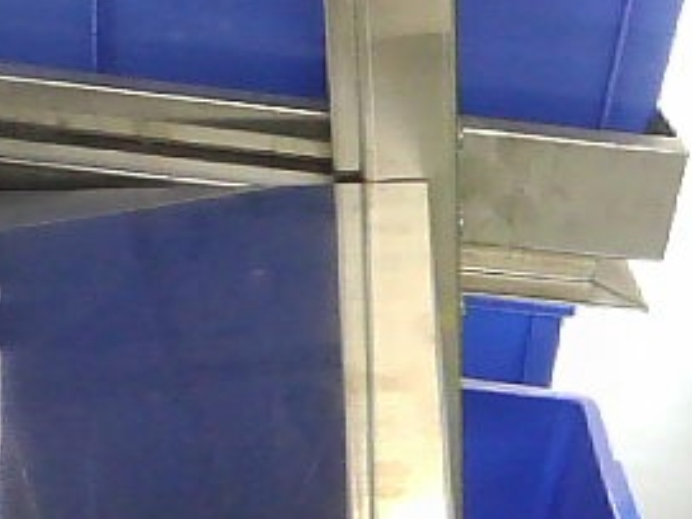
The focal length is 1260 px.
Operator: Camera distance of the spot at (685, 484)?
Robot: 1.727 metres
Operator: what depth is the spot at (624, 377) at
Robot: 2.008 metres
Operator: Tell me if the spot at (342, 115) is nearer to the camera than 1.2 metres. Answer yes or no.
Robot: yes
